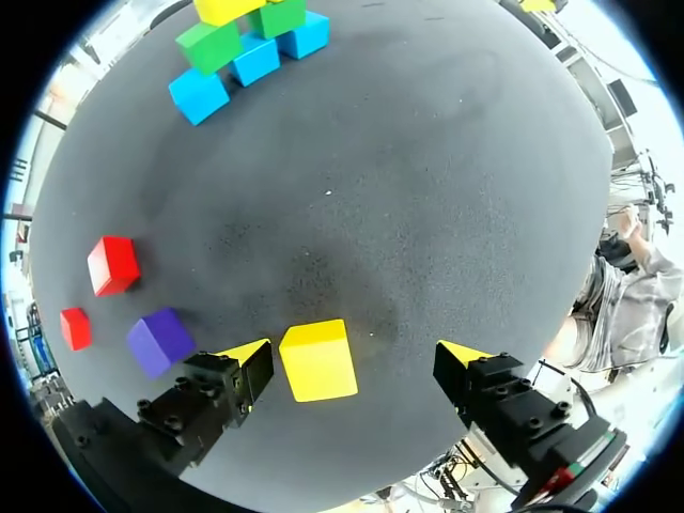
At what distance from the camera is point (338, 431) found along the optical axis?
0.387 ft

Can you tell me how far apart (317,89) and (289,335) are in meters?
0.148

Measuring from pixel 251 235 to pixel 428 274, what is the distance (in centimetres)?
9.9

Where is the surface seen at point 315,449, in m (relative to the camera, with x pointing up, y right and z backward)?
(-0.133, -0.026, -0.116)

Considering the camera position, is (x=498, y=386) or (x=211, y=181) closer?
(x=498, y=386)

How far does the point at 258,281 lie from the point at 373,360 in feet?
0.255

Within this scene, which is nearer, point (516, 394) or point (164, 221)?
point (516, 394)

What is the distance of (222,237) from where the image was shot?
0.357 ft

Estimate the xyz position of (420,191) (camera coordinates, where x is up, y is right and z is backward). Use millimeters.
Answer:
(40, 39, -122)

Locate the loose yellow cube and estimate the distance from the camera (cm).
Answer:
[316, 359], 8.6 cm

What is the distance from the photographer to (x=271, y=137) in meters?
0.111

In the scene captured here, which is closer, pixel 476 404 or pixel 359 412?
pixel 476 404

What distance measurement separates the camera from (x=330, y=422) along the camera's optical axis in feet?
0.385

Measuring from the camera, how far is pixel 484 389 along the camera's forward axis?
5.9 centimetres

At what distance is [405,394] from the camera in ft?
0.403

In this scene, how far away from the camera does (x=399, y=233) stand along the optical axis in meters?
0.121

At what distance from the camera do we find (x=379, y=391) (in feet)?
0.396

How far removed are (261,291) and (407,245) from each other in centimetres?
8.3
